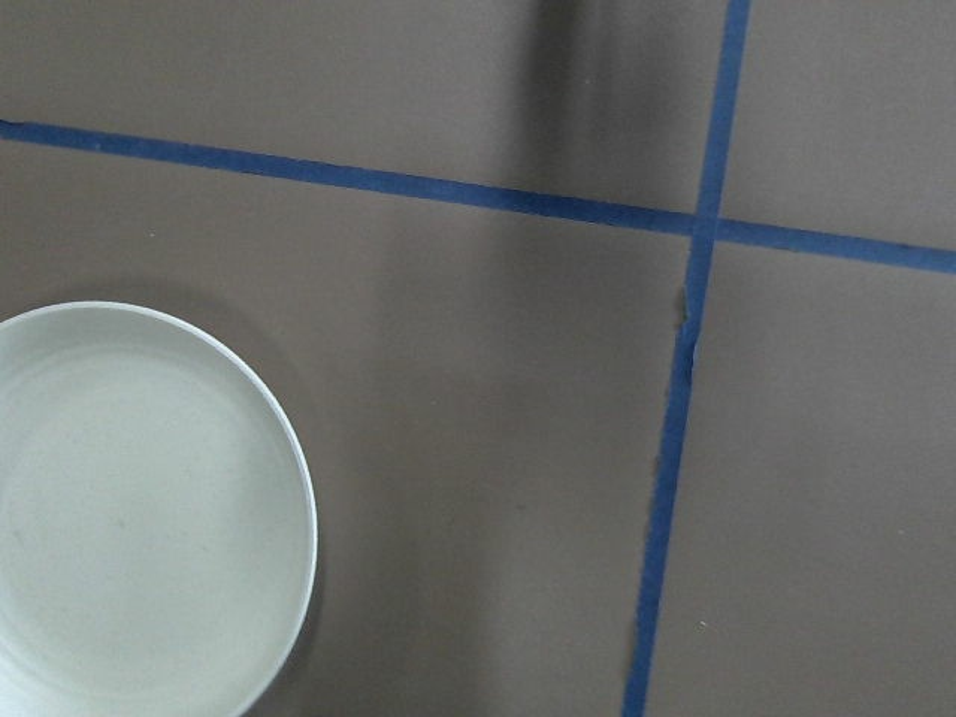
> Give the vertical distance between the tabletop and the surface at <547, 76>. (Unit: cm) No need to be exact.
about 0 centimetres
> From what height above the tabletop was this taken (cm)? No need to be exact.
about 32 centimetres
